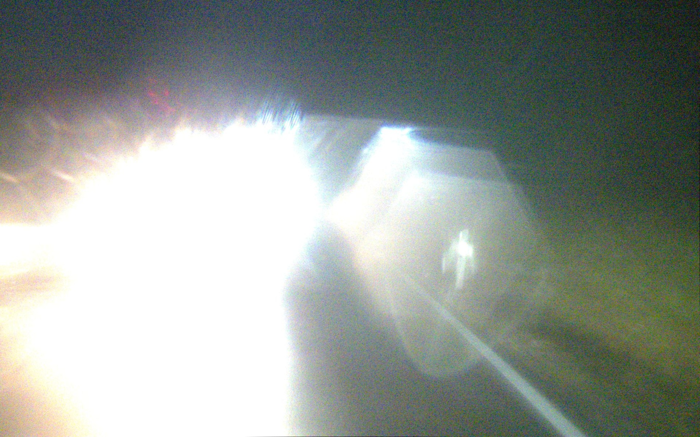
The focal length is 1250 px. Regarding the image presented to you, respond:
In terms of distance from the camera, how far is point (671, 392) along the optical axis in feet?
33.8

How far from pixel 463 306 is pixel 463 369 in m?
6.12

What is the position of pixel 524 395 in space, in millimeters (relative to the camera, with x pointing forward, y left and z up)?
(9756, -1380, -1408)

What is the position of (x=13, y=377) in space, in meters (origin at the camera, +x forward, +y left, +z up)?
(10.35, 2.77, -1.35)

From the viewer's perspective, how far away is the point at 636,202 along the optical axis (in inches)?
918

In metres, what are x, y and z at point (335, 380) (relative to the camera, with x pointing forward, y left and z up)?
(10.29, 0.10, -1.36)

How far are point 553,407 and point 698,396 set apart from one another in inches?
68.0

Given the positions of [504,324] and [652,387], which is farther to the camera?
[504,324]

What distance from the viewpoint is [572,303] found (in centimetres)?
1721

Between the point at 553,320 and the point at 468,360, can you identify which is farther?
the point at 553,320

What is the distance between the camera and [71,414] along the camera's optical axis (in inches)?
346

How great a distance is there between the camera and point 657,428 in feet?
28.0

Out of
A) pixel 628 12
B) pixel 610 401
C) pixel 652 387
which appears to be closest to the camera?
pixel 610 401

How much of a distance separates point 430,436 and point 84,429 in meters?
2.32

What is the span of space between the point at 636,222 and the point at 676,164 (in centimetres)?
534

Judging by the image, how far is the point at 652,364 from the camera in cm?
1198

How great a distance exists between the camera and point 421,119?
211 ft

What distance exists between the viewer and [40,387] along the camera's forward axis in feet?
31.8

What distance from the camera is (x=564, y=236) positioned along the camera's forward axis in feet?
81.6

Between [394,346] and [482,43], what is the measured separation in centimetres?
3185

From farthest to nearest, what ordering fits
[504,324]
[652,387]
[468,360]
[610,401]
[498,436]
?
1. [504,324]
2. [468,360]
3. [652,387]
4. [610,401]
5. [498,436]

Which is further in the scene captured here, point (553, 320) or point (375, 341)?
point (553, 320)

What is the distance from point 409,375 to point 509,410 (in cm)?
184
